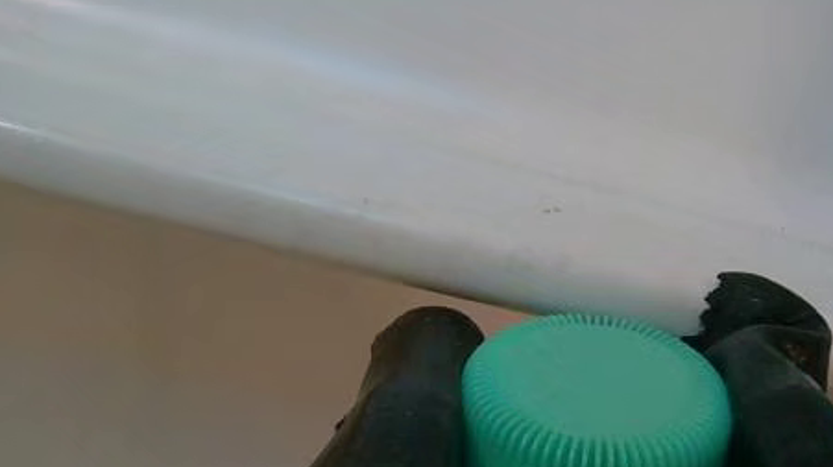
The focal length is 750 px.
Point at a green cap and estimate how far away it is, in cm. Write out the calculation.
Position in the image: (597, 414)
Opposite edges: (468, 445), (724, 445)
Apparent span = 724 − 468 = 256 px
Physical span ≈ 2.6 cm
Depth = focal length × physical span ÷ apparent span = 750 × 2.6 ÷ 256 = 7.6 cm
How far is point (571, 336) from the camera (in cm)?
9.0
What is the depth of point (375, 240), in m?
0.088
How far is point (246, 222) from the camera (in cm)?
8.4
